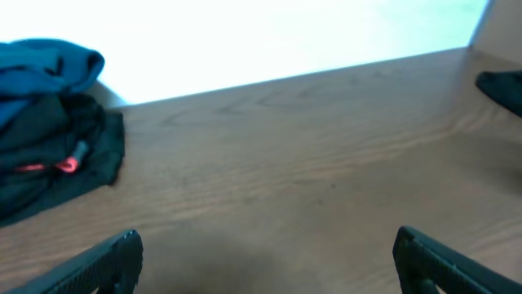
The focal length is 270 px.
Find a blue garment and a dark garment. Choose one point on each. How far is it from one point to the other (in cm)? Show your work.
Blue garment: at (47, 65), depth ≈ 33.1 cm
Dark garment: at (35, 190), depth ≈ 32.7 cm
Gap in the image plane ≈ 15.8 cm
Depth gap = 33.1 − 32.7 = 0.4 cm
Straight-line distance = √(gap in the image plane² + depth gap²) = √(15.8² + 0.4²) = 15.8 cm
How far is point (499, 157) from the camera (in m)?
0.428
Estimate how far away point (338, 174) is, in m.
0.395
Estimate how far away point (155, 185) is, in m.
0.375
